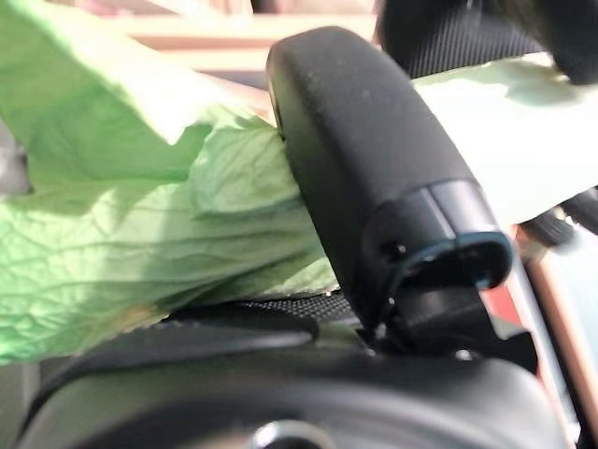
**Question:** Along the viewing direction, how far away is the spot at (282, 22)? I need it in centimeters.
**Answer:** The depth is 54.7 cm.

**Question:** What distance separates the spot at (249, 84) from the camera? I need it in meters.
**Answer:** The camera is 0.572 m from the spot at (249, 84).

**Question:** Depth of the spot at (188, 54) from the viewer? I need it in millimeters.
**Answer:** Maybe 520 mm.

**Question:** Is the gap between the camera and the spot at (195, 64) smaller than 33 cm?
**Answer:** no

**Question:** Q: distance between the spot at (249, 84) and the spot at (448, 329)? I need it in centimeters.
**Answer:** It's about 60.7 cm.

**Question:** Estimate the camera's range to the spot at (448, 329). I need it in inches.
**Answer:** Close to 2.1 in.

